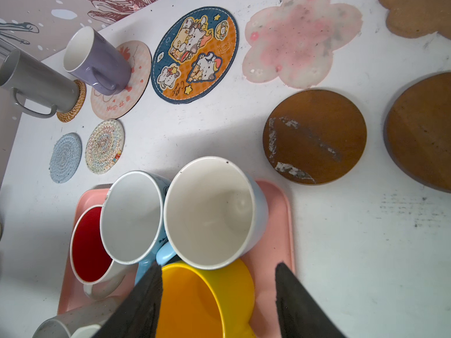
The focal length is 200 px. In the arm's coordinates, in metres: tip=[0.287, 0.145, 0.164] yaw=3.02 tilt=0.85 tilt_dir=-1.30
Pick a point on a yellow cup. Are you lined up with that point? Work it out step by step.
Yellow cup: pixel (196, 303)
Going straight down, the gripper lands at: (270, 246)
Gap right in the image ≈ -0.086 m
Gap up in the image ≈ -0.060 m
Image right, in the arm's axes = (cos(yaw), sin(yaw)) = (cos(3.02), sin(3.02)) = (-0.993, 0.121)
Image up, in the arm's axes = (-sin(yaw), cos(yaw)) = (-0.121, -0.993)
Move = gap right × image right + gap up × image up = -0.086 × (-0.993, 0.121) + (-0.060) × (-0.121, -0.993) = (0.093, 0.049) m
New position = tip + move = (0.287, 0.145) + (0.093, 0.049) = (0.380, 0.194) m
Distance to move = √(0.093² + 0.049²) = 0.105 m
Lined up (within 0.02 m)? 0.105 ≥ 0.02, so no
